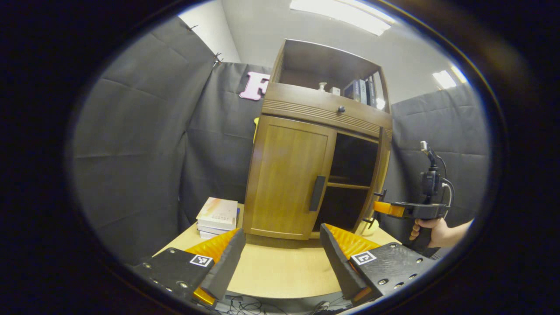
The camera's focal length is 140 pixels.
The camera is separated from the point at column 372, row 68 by 0.545 metres.
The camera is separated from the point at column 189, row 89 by 0.744 metres.
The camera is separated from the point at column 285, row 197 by 0.466 metres.
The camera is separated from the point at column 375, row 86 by 0.592 metres.
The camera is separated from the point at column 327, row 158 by 0.468 metres.
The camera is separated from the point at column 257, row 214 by 0.465 metres.
